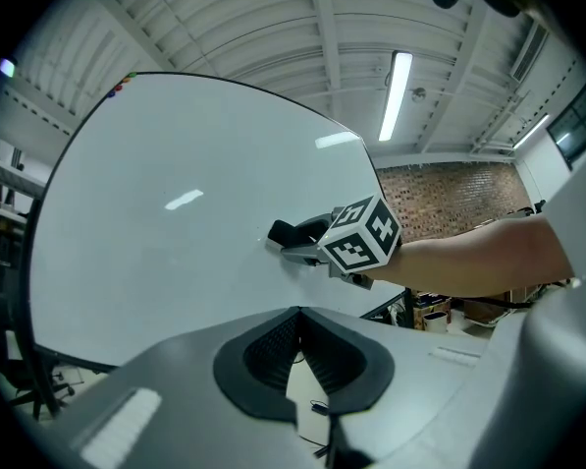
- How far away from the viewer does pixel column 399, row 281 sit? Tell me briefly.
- 7.6 inches.
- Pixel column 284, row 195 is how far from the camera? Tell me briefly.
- Roughly 14.7 inches.
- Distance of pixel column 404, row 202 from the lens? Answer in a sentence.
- Pixel column 404, row 202 sits about 78.8 inches away.
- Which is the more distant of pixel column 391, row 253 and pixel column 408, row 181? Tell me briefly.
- Probably pixel column 408, row 181.
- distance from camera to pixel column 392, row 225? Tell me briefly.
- About 6.7 inches.
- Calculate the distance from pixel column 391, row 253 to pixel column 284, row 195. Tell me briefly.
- About 11.2 inches.
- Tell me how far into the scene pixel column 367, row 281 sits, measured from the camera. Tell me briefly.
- Maybe 9.8 inches.
